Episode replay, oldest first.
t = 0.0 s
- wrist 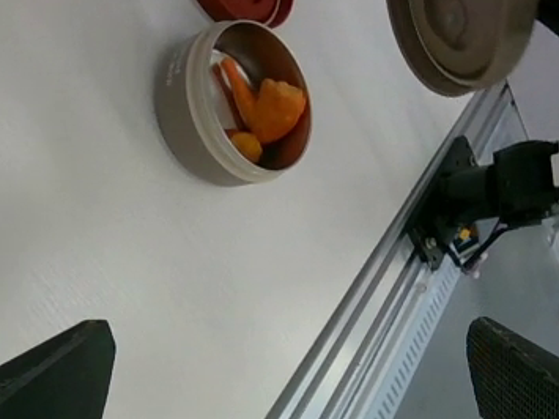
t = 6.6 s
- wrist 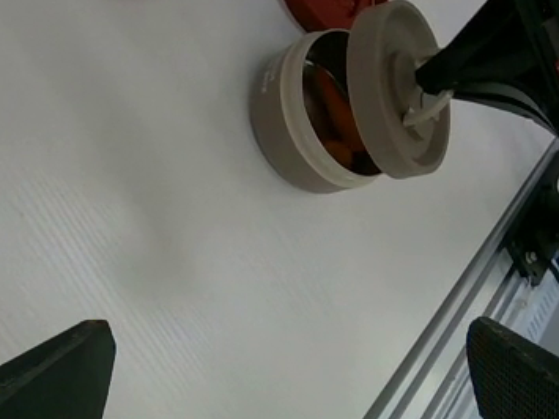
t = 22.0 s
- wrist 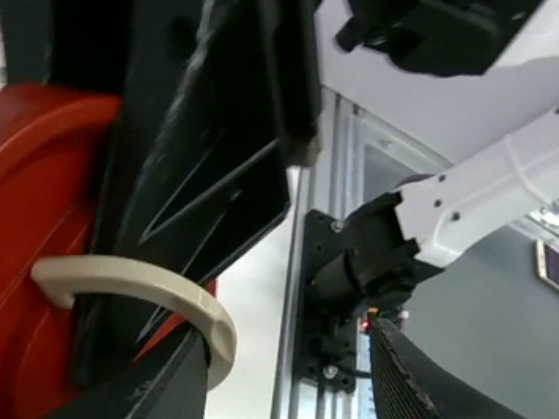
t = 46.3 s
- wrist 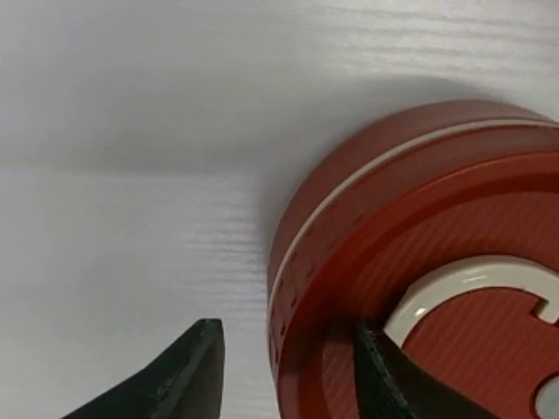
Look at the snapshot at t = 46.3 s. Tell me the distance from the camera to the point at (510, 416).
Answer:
roughly 15.1cm
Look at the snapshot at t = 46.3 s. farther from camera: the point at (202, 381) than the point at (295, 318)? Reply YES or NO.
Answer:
NO
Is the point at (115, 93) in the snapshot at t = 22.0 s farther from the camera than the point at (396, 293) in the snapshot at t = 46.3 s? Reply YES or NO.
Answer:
YES
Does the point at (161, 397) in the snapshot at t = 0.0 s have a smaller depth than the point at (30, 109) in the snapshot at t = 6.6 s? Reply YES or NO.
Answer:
NO
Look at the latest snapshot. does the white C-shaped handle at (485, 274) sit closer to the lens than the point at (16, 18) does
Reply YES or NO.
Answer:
YES
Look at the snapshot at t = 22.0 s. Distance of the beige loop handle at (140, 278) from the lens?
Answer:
roughly 13.1cm
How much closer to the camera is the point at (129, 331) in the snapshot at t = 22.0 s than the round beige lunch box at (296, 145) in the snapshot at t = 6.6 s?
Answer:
28.4cm
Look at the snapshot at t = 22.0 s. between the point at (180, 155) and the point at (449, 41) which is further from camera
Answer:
the point at (449, 41)
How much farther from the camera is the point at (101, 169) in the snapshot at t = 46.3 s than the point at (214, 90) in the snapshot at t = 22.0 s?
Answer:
2.8cm
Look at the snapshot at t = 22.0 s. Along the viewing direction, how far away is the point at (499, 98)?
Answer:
roughly 81.7cm
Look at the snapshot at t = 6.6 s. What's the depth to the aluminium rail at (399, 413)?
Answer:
roughly 49.9cm
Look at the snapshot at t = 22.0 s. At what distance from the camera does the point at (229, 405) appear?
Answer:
roughly 51.2cm
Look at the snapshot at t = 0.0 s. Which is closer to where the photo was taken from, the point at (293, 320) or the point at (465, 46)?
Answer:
the point at (465, 46)
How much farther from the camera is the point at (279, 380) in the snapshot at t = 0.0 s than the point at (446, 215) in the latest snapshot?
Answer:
35.9cm
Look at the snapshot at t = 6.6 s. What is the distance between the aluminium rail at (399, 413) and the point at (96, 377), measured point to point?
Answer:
roughly 41.0cm
